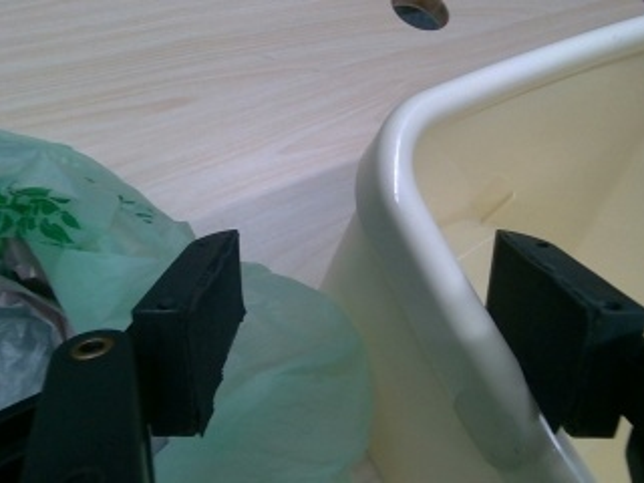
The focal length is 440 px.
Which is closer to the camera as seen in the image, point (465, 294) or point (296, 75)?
point (465, 294)

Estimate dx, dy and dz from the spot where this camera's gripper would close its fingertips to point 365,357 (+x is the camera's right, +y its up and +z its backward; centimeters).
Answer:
(0.1, -2.8, -1.8)

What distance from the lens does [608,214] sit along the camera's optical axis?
0.679 feet

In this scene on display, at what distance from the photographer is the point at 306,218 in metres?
0.254

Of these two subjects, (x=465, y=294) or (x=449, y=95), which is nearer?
(x=465, y=294)

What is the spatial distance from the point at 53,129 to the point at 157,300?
224 millimetres

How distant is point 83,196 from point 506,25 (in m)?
0.378

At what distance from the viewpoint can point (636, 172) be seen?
190 mm

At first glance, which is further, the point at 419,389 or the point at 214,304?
the point at 419,389

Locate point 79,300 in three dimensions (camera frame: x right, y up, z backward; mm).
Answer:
(-62, -15, -112)

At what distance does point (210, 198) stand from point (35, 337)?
131mm

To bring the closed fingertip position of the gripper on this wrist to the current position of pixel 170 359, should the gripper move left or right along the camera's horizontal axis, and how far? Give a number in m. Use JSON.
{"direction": "left", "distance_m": 0.036}

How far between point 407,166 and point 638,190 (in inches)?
5.92

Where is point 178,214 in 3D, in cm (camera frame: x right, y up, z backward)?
(-7.8, 1.5, -23.8)

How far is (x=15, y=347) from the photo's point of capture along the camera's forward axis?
0.126m

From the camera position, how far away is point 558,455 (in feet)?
0.229

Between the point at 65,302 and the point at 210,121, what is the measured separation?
17.7 centimetres

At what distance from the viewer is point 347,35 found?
1.051 ft

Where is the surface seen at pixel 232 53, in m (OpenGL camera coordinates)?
(-0.060, 0.126, -0.292)

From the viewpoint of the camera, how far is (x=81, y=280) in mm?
112

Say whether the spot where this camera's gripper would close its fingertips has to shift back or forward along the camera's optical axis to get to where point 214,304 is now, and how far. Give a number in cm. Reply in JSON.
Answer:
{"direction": "back", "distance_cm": 3.1}

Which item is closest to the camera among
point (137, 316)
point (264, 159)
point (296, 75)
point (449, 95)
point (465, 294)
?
point (137, 316)

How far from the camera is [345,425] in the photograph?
0.130 meters

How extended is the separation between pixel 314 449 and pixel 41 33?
11.49 inches

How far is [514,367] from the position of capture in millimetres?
76

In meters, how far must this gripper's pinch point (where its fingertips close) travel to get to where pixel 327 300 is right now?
0.025

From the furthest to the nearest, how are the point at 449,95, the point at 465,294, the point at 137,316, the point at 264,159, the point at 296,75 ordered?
the point at 296,75
the point at 264,159
the point at 449,95
the point at 465,294
the point at 137,316
